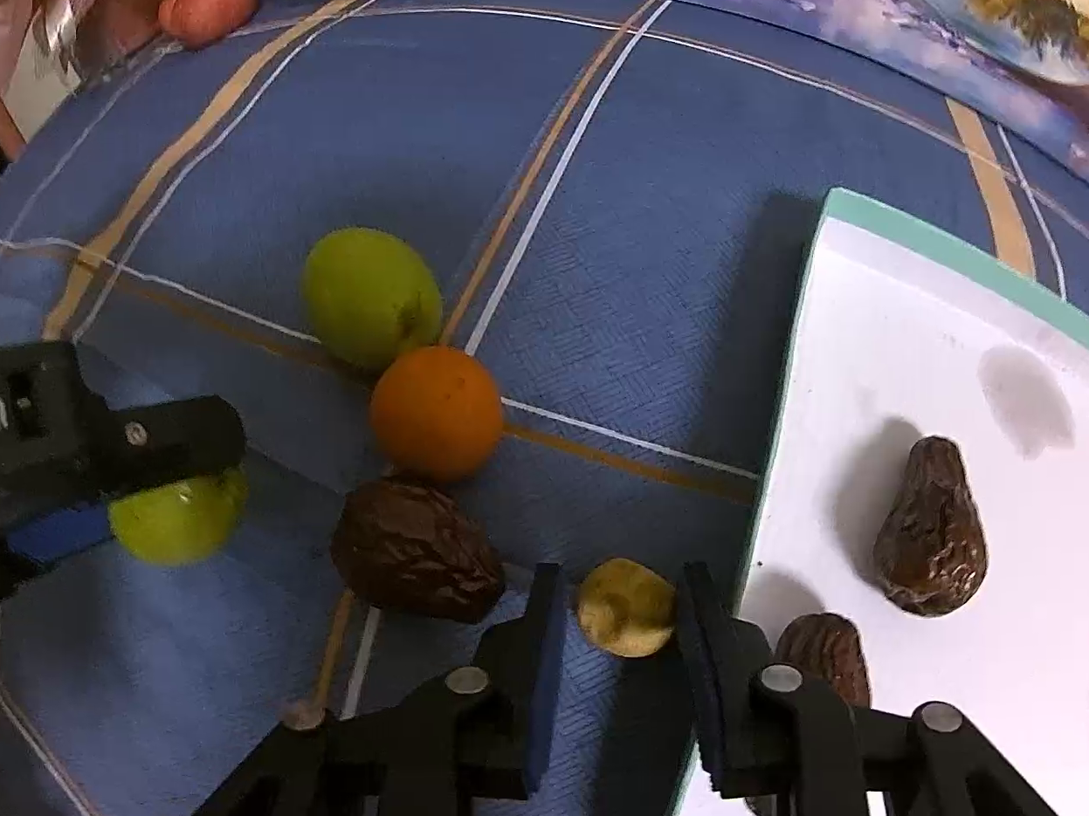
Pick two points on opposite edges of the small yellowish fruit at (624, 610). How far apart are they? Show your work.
Real size ≈ 2.4 cm
Edge pixels: (622, 657), (627, 558)
Size in the image = √((627 - 622)² + (657 - 558)²) = 99 px
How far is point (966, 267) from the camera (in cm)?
16.2
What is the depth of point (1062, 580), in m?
0.145
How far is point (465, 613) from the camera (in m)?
0.119
